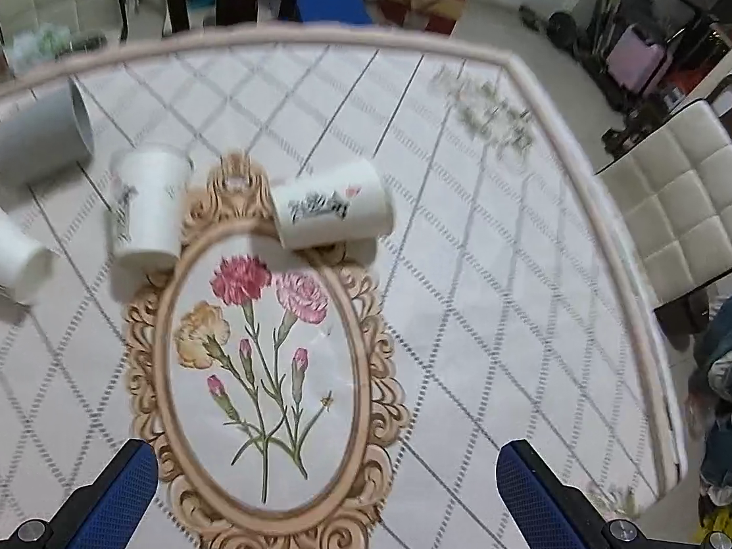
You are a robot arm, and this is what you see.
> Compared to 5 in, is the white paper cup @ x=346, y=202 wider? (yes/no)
no
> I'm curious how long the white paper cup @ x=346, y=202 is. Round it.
around 4 in
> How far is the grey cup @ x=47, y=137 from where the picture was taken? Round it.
around 11 in
